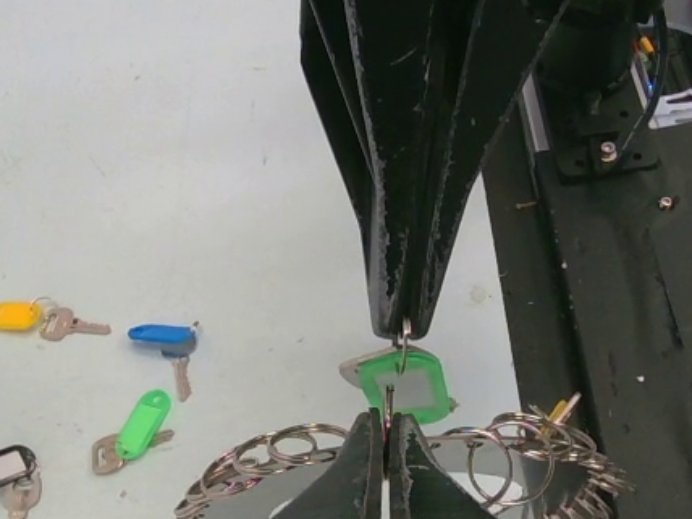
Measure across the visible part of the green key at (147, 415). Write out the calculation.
Actual span: about 4.8 cm
Endpoints: (122, 458), (162, 391)
Span in pixels = sqrt((162 - 122)^2 + (458 - 391)^2) = 78 px
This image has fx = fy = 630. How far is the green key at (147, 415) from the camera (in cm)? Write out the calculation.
Distance from the camera = focal length * actual span / span in pixels = 630 * 4.8 / 78 = 38.8 cm
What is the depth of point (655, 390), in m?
0.376
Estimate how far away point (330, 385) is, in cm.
40.3
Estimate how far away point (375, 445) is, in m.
0.120
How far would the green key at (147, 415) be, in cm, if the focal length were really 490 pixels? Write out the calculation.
Distance from the camera = focal length * actual span / span in pixels = 490 * 4.8 / 78 = 30.2 cm
